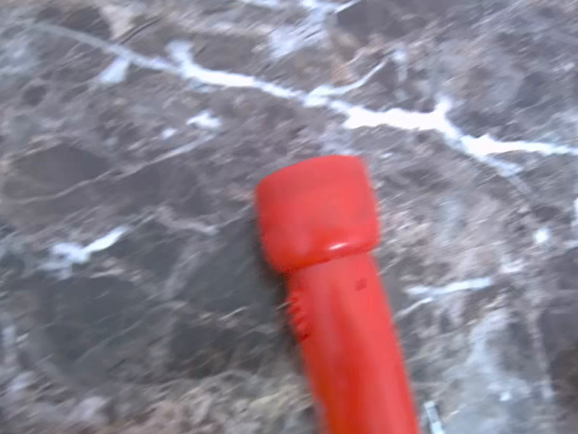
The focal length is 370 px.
how far away is the surface at x=180, y=345 from the surface at x=69, y=64
Measure in centimeters. Number only. -> 11.5
Depth estimate for the surface at x=260, y=147, please. Measure in centimeters. Number only. -> 17.0
In this picture, how far from the camera is the surface at x=180, y=345 (centimeters)? Number only. -> 14.4
From this vantage point, how far off is the surface at x=546, y=79 (centimeters)? Number only. -> 21.0
From the camera, how far is the surface at x=235, y=164 (centimeters)? Number only. -> 16.6
Work out how far the surface at x=69, y=64 is from the camera's viewpoint. Measure in centimeters. Number only. -> 16.6
i need the depth for the surface at x=466, y=88
Measure in centimeters. Number only. -> 19.9
What's the camera's distance to the surface at x=449, y=345 (centimeters)? Number only. -> 16.2
